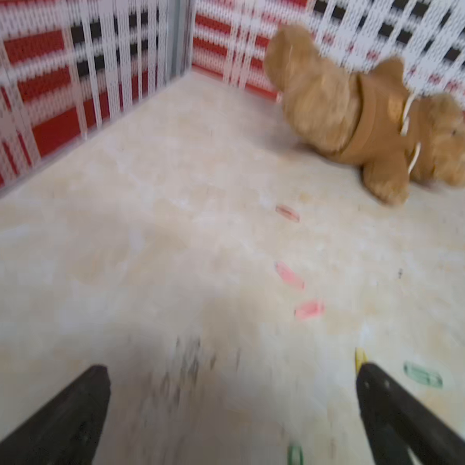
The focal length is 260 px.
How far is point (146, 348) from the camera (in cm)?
16.7
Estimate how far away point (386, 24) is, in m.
0.415
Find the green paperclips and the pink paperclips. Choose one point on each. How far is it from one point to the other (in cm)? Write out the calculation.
Green paperclips: at (422, 374), depth ≈ 19.6 cm
Pink paperclips: at (288, 276), depth ≈ 22.9 cm
Gap across the image ≈ 11.4 cm
Depth gap = 22.9 − 19.6 = 3.3 cm
Distance = √(gap across the image² + depth gap²) = √(11.4² + 3.3²) = 11.9 cm
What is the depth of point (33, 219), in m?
0.211
